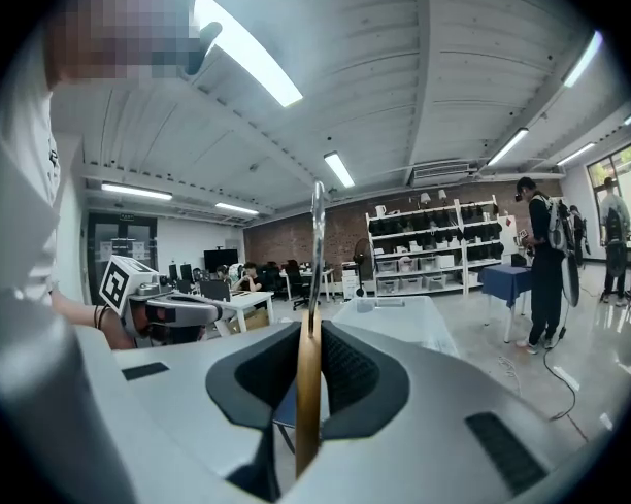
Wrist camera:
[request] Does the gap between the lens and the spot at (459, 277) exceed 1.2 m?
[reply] Yes.
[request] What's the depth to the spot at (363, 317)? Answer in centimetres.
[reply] 89.1 cm.
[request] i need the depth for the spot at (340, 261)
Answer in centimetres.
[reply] 429.9 cm.
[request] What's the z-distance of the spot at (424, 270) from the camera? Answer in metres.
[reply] 2.898 m.
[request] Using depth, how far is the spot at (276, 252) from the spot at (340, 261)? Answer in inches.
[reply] 87.2 in.
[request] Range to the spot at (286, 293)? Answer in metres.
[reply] 4.886 m.
